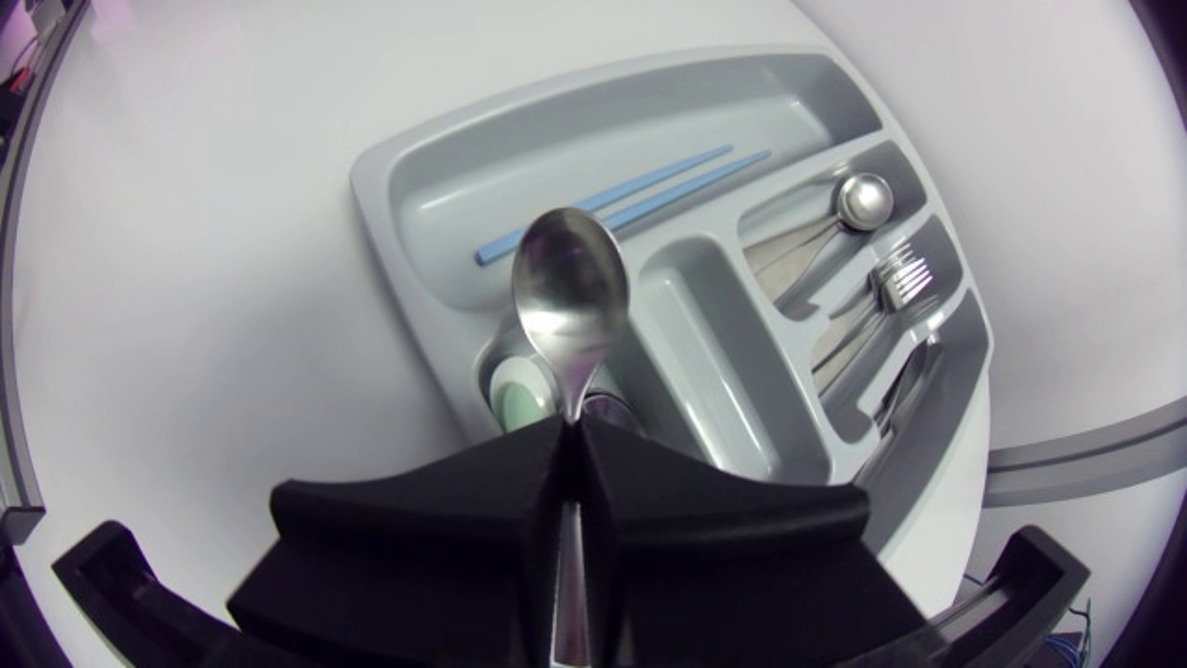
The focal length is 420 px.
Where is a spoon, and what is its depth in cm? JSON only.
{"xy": [570, 290], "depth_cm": 10.8}
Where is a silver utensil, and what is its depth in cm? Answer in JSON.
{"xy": [781, 258], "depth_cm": 22.5}
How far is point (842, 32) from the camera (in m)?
0.386
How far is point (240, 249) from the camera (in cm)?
14.8
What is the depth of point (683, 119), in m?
0.240
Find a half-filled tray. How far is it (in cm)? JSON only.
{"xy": [781, 372], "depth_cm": 16.0}
